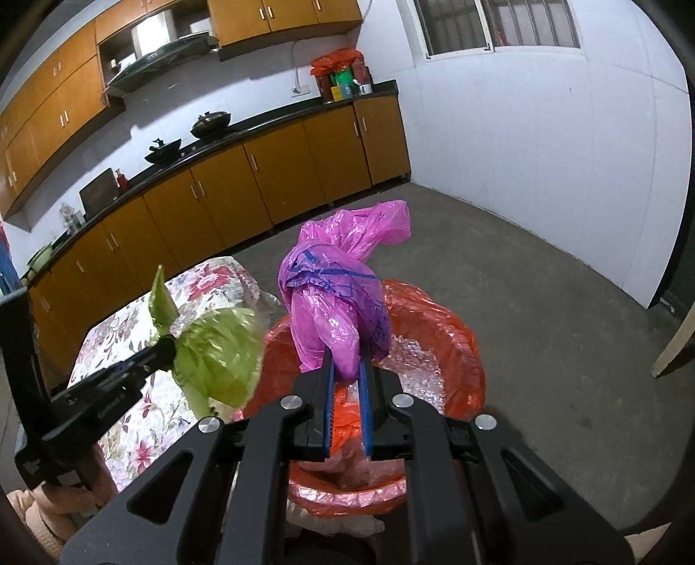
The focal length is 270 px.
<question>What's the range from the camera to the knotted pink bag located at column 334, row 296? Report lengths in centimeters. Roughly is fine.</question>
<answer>The knotted pink bag located at column 334, row 296 sits about 11 centimeters away.</answer>
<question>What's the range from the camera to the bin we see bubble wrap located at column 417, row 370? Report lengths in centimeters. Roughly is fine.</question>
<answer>The bin we see bubble wrap located at column 417, row 370 sits about 34 centimeters away.</answer>
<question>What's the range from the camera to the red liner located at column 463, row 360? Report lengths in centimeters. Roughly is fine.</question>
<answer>The red liner located at column 463, row 360 sits about 26 centimeters away.</answer>
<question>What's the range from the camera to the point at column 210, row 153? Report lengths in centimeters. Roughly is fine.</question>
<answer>The point at column 210, row 153 sits about 138 centimeters away.</answer>
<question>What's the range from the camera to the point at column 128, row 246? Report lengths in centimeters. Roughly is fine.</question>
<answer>The point at column 128, row 246 sits about 138 centimeters away.</answer>
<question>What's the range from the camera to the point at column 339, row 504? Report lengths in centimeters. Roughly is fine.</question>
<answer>The point at column 339, row 504 sits about 17 centimeters away.</answer>
